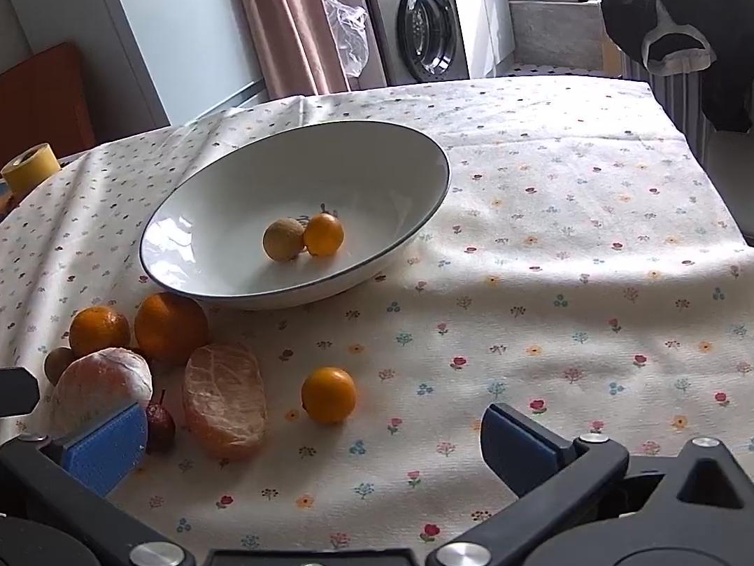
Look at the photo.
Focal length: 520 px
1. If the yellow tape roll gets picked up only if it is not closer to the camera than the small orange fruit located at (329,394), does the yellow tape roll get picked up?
Yes.
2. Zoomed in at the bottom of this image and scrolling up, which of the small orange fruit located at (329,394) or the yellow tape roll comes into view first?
The small orange fruit.
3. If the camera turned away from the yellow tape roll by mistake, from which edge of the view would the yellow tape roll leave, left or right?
Left.
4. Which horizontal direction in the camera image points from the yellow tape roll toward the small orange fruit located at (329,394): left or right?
Right.
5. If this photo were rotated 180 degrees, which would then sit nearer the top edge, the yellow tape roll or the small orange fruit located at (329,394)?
The small orange fruit.
